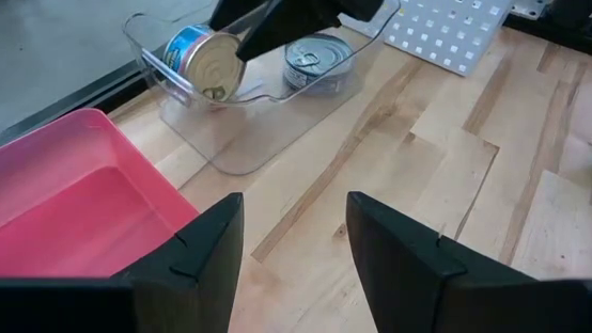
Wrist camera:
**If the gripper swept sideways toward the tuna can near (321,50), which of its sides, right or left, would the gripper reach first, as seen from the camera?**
left

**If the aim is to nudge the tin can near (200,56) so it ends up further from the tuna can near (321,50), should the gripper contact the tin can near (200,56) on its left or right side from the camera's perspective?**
right

